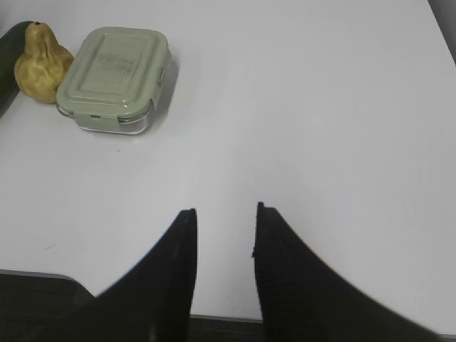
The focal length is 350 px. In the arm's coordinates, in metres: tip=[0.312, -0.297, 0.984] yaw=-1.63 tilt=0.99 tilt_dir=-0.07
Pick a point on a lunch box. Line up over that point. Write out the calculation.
Lunch box: pixel (114, 77)
Going straight down, the gripper lands at: (215, 322)
Gap right in the image ≈ -0.112 m
Gap up in the image ≈ 0.238 m
Image right, in the arm's axes = (cos(yaw), sin(yaw)) = (cos(-1.63), sin(-1.63)) = (-0.059, -0.998)
Image up, in the arm's axes = (-sin(yaw), cos(yaw)) = (0.998, -0.059)
Move = gap right * image right + gap up * image up = -0.112 * (-0.059, -0.998) + 0.238 * (0.998, -0.059) = (0.244, 0.098) m
New position = tip + move = (0.312, -0.297) + (0.244, 0.098) = (0.556, -0.199) m
Length of the move = sqrt(0.244^2 + 0.098^2) = 0.263 m
Already lined up (within 0.02 m)? 0.263 >= 0.02, so no
